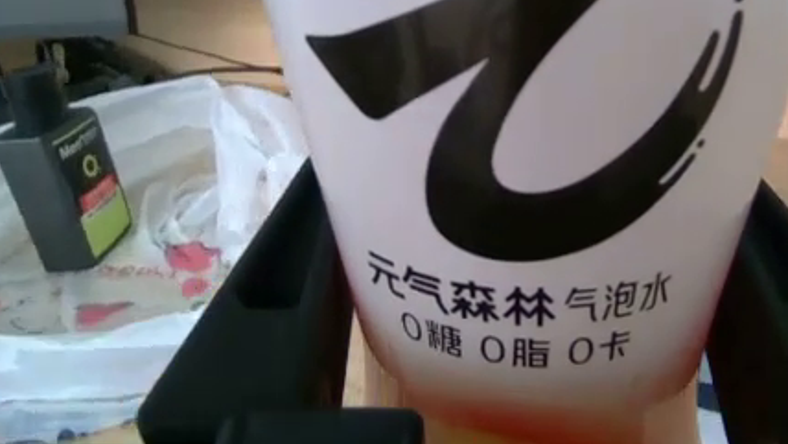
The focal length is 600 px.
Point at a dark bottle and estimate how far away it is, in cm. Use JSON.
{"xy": [48, 150], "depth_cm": 37.7}
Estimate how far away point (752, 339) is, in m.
0.084
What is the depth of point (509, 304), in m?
0.076
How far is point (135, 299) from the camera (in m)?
0.397
